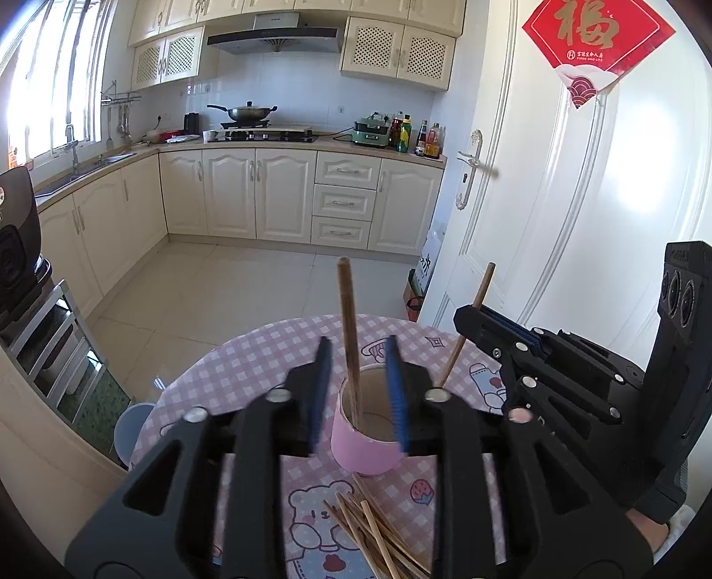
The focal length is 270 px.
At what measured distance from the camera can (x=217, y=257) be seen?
1756 millimetres

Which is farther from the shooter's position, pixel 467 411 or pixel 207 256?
pixel 207 256

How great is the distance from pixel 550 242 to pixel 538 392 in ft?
1.630

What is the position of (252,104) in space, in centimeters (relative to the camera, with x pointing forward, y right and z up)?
(178.0, -85.1, 136.2)

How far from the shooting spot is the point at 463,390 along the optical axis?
0.339 m

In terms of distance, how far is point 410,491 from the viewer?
0.219m

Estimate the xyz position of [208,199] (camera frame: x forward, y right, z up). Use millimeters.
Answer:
(1700, -1065, 535)

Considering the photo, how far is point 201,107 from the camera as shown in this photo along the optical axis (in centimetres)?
173.8

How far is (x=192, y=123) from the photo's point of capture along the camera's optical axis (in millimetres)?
1727

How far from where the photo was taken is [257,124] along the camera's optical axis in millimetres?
1711

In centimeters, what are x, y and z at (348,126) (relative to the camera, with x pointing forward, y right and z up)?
(194.8, -7.9, 116.8)

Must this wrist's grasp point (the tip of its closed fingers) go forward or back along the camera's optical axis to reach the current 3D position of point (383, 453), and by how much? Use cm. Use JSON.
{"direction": "forward", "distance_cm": 5.6}

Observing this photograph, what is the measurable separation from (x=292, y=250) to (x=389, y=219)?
72.0cm

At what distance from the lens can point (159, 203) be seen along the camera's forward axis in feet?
5.304

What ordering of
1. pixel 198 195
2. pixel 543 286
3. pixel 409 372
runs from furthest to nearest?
pixel 198 195 → pixel 543 286 → pixel 409 372

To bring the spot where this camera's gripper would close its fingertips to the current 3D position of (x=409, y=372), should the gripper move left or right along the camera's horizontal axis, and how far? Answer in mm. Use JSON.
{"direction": "right", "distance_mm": 19}

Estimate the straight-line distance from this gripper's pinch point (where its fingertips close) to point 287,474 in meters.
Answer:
0.208

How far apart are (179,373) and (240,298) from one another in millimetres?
583

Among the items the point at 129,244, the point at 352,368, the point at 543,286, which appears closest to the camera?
the point at 352,368

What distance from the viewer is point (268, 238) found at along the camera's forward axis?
74.85 inches

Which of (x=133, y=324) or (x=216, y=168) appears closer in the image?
(x=133, y=324)

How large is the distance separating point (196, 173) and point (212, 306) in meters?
0.955

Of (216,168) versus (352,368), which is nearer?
(352,368)

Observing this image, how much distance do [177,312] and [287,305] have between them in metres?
0.640

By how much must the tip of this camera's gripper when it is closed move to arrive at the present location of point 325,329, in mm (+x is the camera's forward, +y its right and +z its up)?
(280, -49, -48)

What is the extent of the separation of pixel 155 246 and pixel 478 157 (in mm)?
2117

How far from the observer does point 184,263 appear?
1.641 meters
